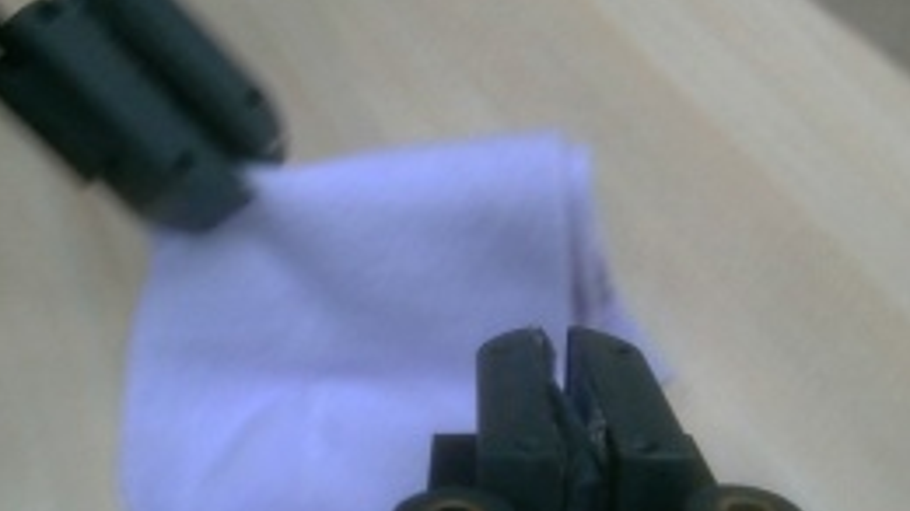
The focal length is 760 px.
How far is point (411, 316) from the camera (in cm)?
12.8
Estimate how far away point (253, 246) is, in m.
0.130
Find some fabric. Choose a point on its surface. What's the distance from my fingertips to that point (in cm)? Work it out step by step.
Where the fingertips would meet: pixel (541, 383), depth ≈ 11.2 cm
Fabric: pixel (320, 313), depth ≈ 13.3 cm
Forward = object depth − fingertip depth = 13.3 − 11.2 = 2.1 cm
Right of the fingertips ≈ -3.7 cm
Down from the fingertips ≈ -1.1 cm
Total distance = √(forward² + right² + down²) = √(2.1² + (-3.7)² + (-1.1)²) = 4.4 cm
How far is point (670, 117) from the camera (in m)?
0.189
